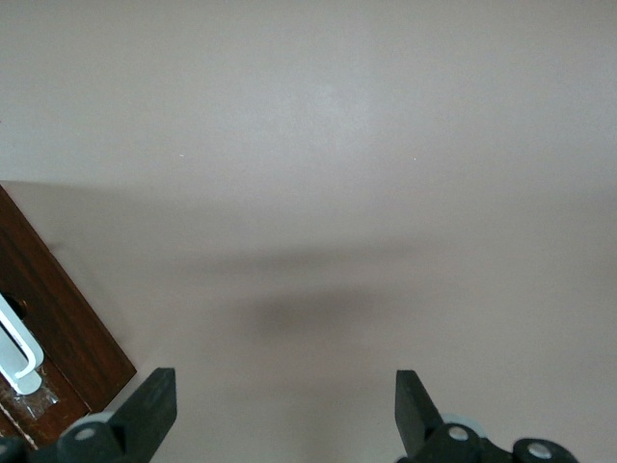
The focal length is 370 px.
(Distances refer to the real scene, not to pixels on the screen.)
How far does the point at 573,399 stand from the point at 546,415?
48 mm

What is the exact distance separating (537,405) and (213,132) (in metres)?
0.655

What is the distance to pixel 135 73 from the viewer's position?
1.647ft

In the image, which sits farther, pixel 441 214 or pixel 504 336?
pixel 504 336

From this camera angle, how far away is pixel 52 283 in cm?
52.4

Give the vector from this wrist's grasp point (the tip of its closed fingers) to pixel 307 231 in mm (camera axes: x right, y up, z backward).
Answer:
(6, 61, -380)

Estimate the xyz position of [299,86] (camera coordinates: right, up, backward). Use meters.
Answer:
(-0.016, 0.203, -0.503)

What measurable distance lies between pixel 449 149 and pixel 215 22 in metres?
0.357

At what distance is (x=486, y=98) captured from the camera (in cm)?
50.5

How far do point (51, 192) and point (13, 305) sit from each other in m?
0.170

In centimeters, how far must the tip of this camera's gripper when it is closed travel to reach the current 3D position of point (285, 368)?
45.4

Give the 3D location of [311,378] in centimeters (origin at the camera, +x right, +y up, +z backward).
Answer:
(0.1, -22.4, -59.2)

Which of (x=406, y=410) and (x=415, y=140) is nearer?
(x=406, y=410)

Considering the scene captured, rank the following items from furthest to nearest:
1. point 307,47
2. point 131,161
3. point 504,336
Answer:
point 504,336, point 131,161, point 307,47

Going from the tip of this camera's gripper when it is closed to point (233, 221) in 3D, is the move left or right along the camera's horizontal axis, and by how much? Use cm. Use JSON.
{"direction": "left", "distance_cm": 10.0}

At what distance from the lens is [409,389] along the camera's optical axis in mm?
130

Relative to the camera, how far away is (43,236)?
0.549 m

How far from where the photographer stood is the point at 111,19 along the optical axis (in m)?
0.489

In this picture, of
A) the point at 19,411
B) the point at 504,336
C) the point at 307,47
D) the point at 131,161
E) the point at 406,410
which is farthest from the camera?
the point at 504,336

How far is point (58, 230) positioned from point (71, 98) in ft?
0.618

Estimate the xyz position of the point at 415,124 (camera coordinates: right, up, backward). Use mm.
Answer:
(143, 154, -512)

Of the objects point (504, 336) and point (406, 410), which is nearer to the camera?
point (406, 410)

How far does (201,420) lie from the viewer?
0.609 meters

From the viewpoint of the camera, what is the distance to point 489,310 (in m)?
0.565

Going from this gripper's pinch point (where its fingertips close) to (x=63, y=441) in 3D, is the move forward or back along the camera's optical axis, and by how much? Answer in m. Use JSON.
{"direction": "back", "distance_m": 0.067}

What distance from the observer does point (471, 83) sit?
1.643 ft

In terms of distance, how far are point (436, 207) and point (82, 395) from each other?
21.02 inches
